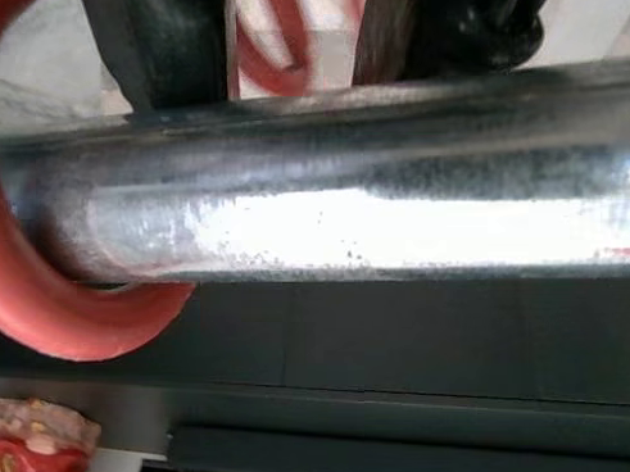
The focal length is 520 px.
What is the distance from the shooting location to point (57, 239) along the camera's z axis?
0.06 metres

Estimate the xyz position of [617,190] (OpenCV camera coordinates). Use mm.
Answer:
(41, -6, 74)

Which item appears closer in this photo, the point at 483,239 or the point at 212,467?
the point at 483,239

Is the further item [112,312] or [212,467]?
[212,467]

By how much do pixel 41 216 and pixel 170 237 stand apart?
0.70 inches

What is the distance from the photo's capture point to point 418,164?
73 millimetres

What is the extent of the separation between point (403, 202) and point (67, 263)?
1.80 inches

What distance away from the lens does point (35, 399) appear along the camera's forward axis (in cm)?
87.6

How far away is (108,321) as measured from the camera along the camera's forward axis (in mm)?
64

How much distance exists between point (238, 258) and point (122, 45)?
0.097 ft

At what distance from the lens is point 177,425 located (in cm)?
92.1

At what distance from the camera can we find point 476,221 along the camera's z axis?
2.98 inches

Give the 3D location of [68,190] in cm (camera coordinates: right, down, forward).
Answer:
(-3.1, -0.6, 6.2)

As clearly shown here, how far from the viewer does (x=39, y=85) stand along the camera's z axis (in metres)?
0.83

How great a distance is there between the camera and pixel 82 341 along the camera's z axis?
0.202ft

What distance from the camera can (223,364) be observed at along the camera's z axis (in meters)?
0.84

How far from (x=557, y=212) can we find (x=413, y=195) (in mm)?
20

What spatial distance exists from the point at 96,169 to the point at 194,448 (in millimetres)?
943

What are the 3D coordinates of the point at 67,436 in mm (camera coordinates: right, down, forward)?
(-418, 338, 859)

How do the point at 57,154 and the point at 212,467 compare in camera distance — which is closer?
the point at 57,154
